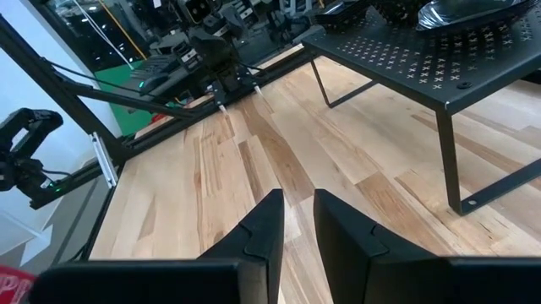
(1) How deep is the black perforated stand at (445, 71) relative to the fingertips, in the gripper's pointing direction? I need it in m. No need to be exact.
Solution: 0.14 meters
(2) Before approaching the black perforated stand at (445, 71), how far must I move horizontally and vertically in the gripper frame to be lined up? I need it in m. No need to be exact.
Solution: right by 0.13 meters, then up by 0.04 meters
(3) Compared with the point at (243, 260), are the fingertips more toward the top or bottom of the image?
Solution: top
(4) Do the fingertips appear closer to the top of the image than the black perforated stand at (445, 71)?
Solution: no
